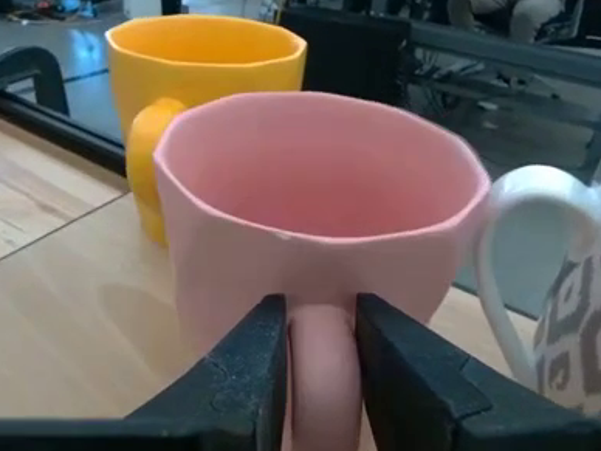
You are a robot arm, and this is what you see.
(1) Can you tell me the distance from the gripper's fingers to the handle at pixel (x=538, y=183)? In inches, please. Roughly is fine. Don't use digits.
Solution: three inches
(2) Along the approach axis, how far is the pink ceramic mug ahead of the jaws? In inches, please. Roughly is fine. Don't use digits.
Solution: three inches
